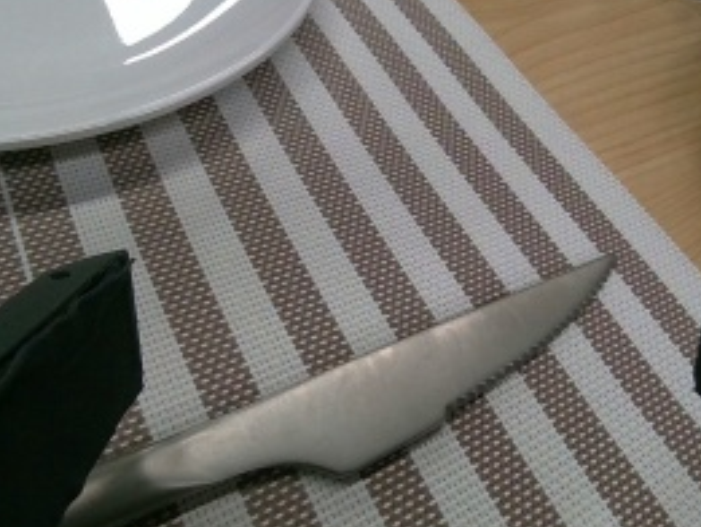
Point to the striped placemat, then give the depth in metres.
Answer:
(361,186), 0.160 metres

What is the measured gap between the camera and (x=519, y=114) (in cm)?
18.9

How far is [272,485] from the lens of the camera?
0.380ft

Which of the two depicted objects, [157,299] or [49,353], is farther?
[157,299]

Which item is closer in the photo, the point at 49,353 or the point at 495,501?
the point at 49,353

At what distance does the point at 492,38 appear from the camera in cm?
20.9

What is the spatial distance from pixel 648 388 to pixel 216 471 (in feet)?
0.34

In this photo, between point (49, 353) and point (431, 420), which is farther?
point (431, 420)

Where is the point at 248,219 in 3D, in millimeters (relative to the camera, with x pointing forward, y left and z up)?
(147, 26, 11)

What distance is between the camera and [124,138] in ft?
0.51

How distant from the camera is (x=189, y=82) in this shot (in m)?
0.14

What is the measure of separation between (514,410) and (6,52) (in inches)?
6.40

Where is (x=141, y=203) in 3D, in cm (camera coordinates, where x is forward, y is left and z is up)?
(14.4, 5.2, 1.5)

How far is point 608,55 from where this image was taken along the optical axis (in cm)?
21.8

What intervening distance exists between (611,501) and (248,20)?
6.20 inches

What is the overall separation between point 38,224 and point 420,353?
9.3 cm

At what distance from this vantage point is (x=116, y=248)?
13.7cm

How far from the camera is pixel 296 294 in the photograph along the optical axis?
139 mm

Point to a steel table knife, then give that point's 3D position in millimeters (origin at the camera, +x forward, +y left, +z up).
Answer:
(374, 385), at (127, -5, -26)
